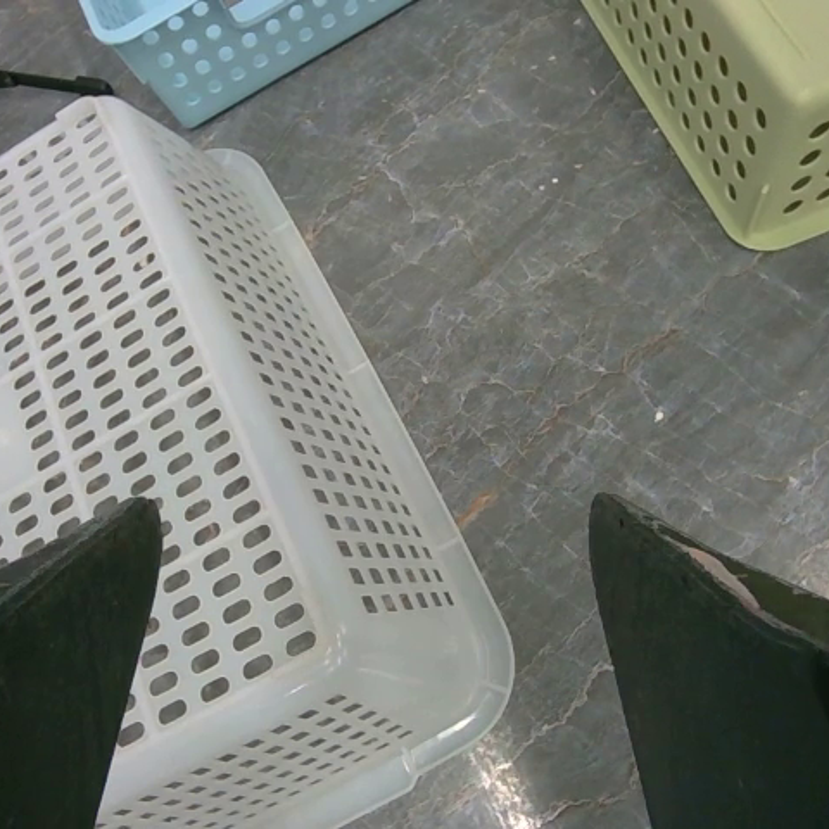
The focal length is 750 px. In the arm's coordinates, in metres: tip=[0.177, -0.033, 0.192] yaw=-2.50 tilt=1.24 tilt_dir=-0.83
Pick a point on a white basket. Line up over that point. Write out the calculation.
White basket: at (75, 346)
Spot straight below the gripper: (494, 600)
Gap right in the image ≈ -0.143 m
Gap up in the image ≈ 0.091 m
Image right, in the arm's axes = (cos(yaw), sin(yaw)) = (cos(-2.50), sin(-2.50)) = (-0.801, -0.598)
Image up, in the arm's axes = (-sin(yaw), cos(yaw)) = (0.598, -0.801)
Move = gap right · image right + gap up · image up = -0.143 · (-0.801, -0.598) + 0.091 · (0.598, -0.801) = (0.169, 0.013) m
Target = tip + move = (0.177, -0.033) + (0.169, 0.013) = (0.346, -0.020) m
Distance to move = √(0.169² + 0.013²) = 0.169 m
Lined up to begin with (within 0.02 m)? 0.169 ≥ 0.02, so no
